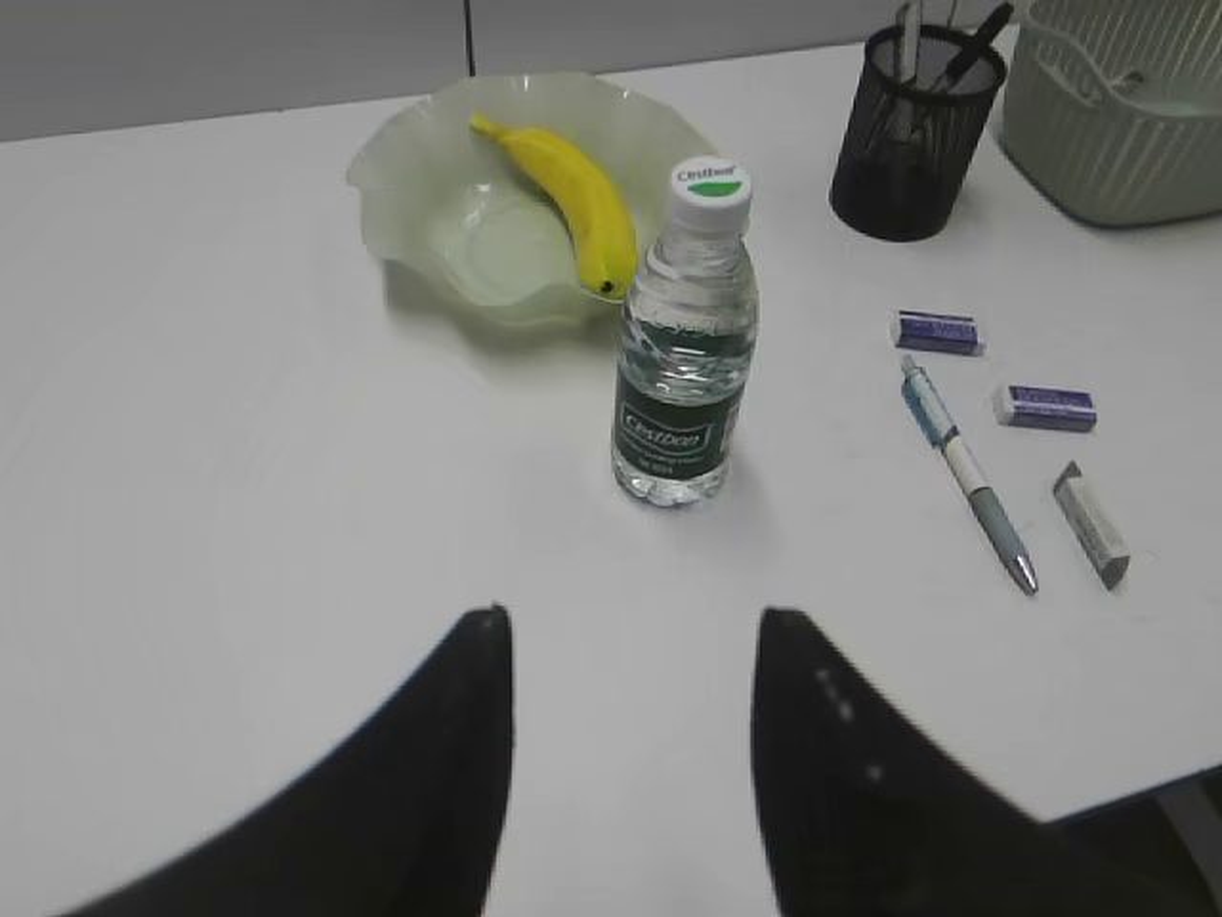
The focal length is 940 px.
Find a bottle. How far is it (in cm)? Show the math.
Location: (682, 346)
Edges: (621, 324), (755, 340)
Size in the image = √((755 - 621)² + (340 - 324)²) = 135 px
Physical size ≈ 5.6 cm
Distance = focal length · physical size / size in the image = 940 · 5.6 / 135 = 39.0 cm
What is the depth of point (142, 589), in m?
0.41
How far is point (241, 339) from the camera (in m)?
0.51
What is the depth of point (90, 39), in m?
0.58
